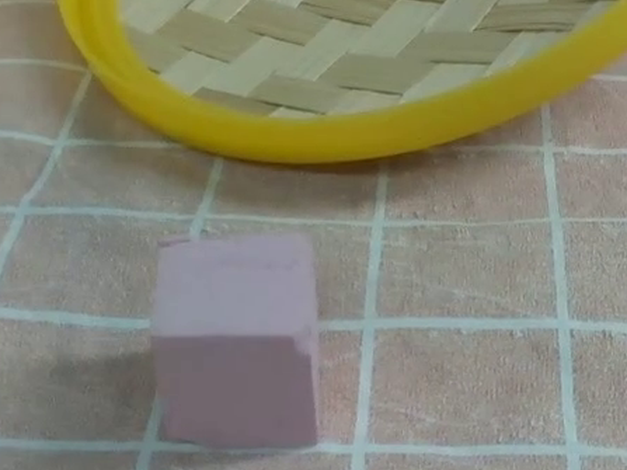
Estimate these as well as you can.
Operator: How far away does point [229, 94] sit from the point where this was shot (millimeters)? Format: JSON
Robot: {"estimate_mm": 390}
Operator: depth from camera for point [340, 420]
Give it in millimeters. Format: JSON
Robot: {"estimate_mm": 290}
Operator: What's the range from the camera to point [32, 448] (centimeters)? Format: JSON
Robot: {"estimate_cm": 29.1}
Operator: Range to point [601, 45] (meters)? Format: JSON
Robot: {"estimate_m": 0.341}
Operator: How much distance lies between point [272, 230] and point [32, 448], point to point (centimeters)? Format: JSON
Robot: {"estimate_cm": 9.1}
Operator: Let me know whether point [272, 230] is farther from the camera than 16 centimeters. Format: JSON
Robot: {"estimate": true}
